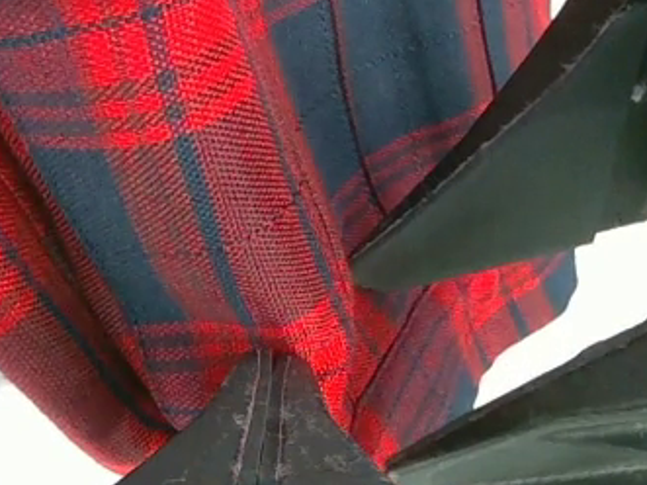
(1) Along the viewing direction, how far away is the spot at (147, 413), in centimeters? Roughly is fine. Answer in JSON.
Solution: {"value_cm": 15}
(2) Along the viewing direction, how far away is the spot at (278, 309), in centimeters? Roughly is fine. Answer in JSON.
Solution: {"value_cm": 13}
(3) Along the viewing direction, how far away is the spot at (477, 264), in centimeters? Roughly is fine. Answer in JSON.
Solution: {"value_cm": 18}
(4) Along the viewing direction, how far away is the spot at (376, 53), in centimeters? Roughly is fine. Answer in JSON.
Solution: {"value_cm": 19}
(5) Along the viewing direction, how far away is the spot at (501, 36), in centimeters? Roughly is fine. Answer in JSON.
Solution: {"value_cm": 22}
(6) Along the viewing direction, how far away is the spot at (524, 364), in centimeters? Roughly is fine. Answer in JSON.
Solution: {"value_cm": 35}
